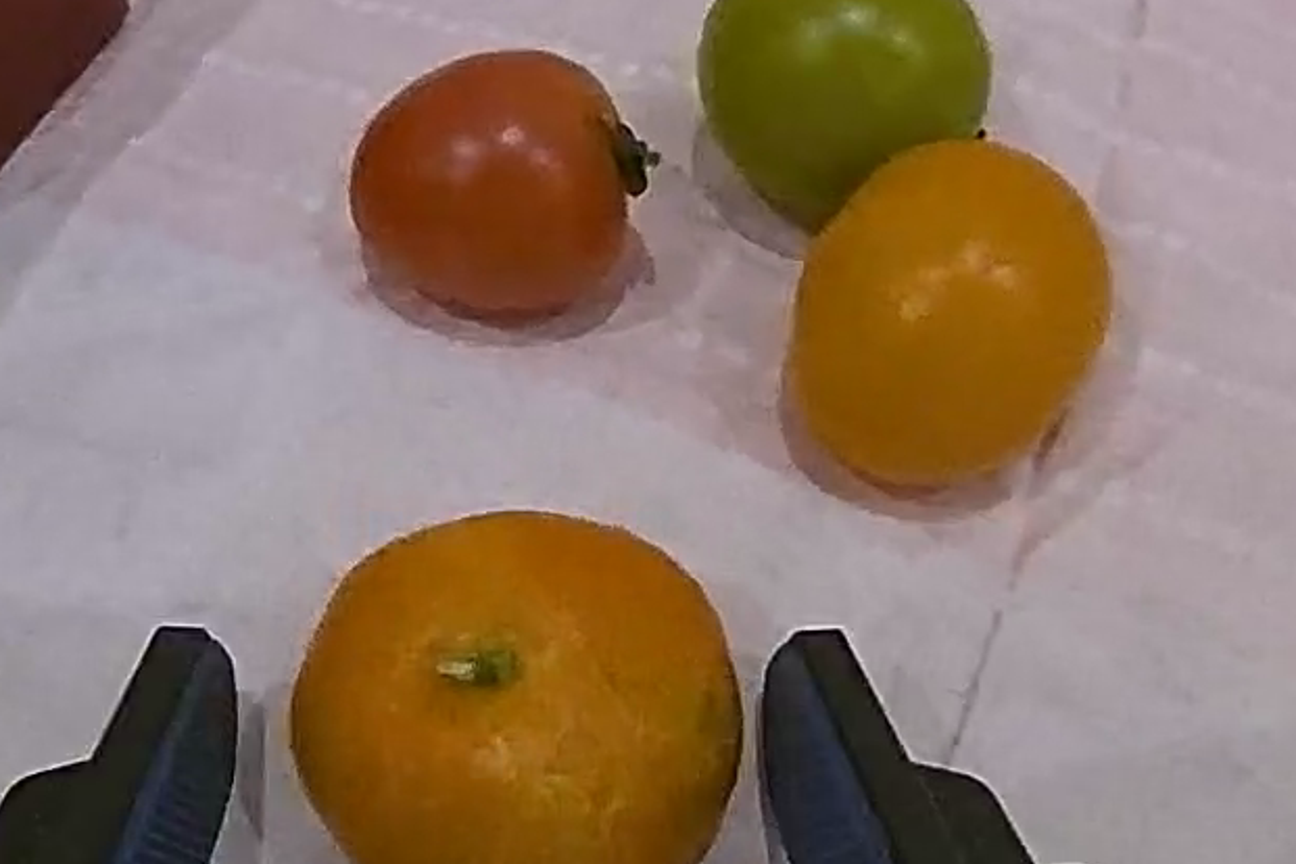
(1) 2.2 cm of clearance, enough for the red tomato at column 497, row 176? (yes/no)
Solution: No
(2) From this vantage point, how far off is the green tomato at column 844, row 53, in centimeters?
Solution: Approximately 14.3 cm
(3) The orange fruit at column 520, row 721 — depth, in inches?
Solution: Approximately 3.9 in
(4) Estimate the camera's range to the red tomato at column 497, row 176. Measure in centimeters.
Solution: Approximately 14.3 cm
